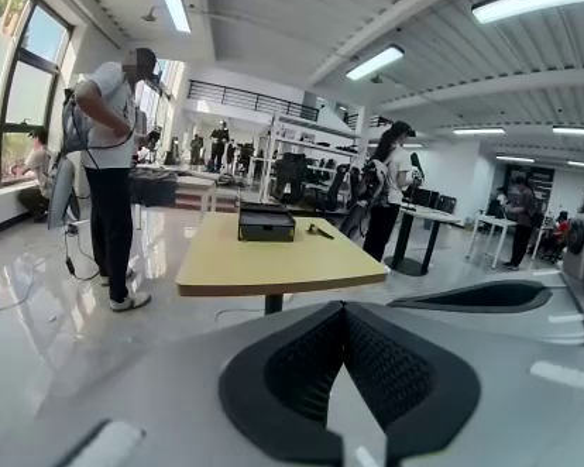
- the depth at pixel <368, 106>, in feet? Answer in JSON.
- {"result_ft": 89.9}
- the depth at pixel <481, 141>, in feet? Answer in JSON.
- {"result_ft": 79.4}
- the depth at pixel <284, 14>, in feet? Answer in JSON.
- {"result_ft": 41.9}
